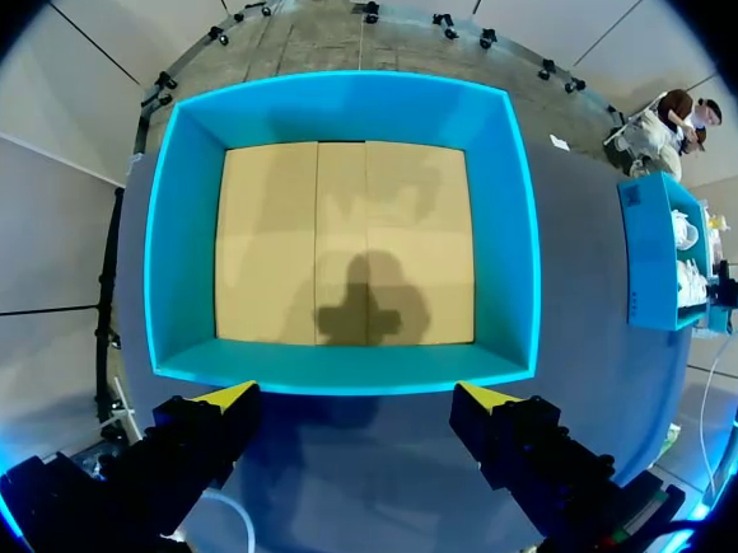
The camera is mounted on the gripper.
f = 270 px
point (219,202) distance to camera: 33.2 centimetres
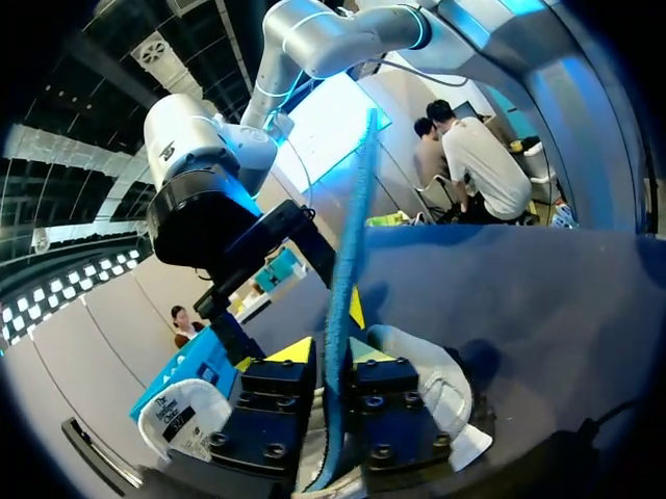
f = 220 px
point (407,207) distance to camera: 203.7 centimetres
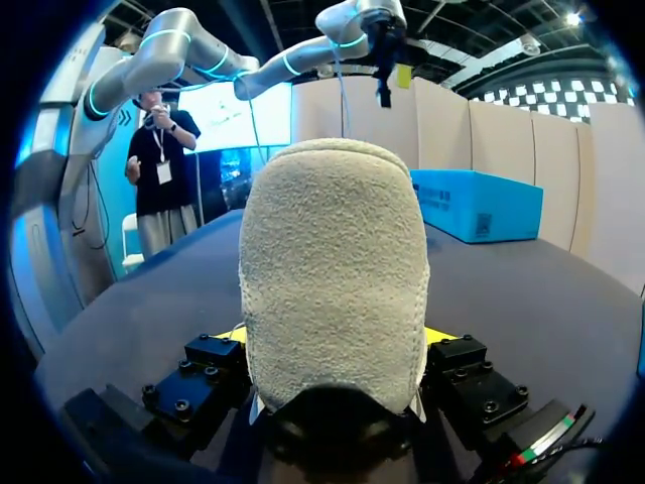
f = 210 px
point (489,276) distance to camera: 23.1 centimetres
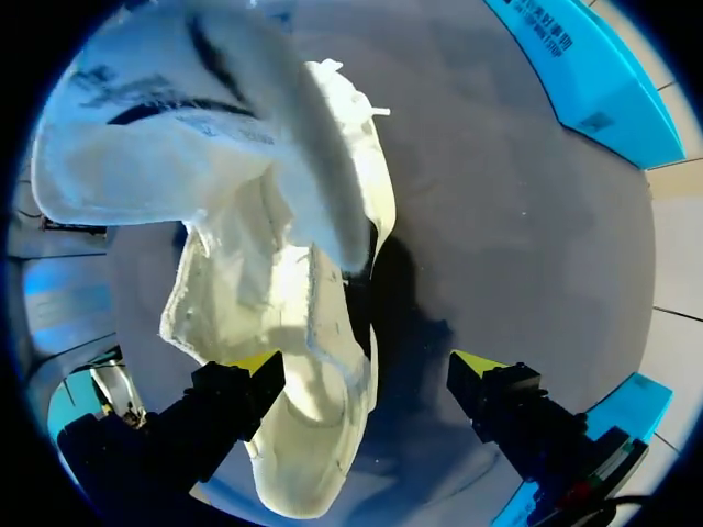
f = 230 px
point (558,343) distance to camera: 17.6 centimetres
